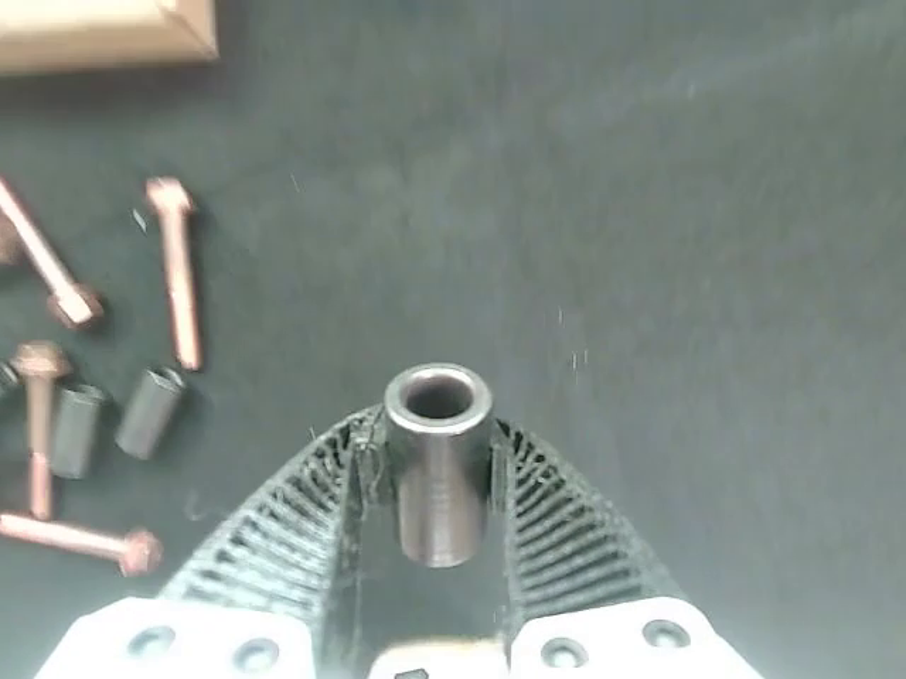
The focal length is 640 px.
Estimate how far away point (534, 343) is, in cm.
27.6
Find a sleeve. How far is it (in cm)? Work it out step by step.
Location: (440, 483)
Endpoints: (391, 468), (490, 463)
Span in the image = √((490 − 391)² + (468 − 463)²) = 99 px
Actual span ≈ 1.9 cm
Depth = focal length × actual span ÷ span in the image = 640 × 1.9 ÷ 99 = 12.3 cm
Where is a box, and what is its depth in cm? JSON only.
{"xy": [85, 28], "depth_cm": 25.0}
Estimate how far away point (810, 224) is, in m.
0.266
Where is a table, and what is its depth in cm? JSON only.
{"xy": [680, 212], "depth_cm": 27.0}
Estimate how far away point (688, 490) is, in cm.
27.3
